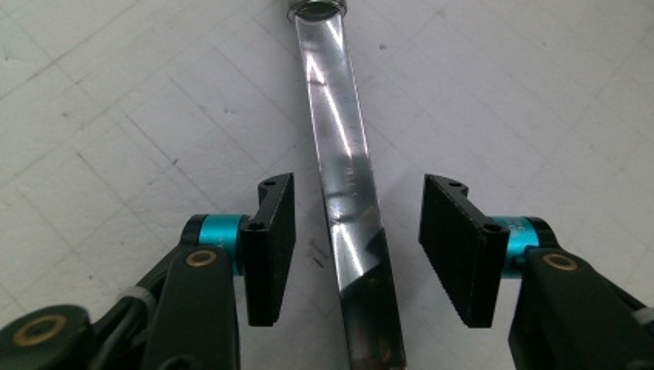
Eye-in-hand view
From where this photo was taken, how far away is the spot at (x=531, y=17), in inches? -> 5.7in
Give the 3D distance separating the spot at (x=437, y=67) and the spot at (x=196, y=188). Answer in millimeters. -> 102mm
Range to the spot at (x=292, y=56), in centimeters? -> 12.6cm
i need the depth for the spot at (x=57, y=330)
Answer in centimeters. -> 4.6cm
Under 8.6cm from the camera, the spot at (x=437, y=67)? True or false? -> false
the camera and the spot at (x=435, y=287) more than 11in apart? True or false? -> false
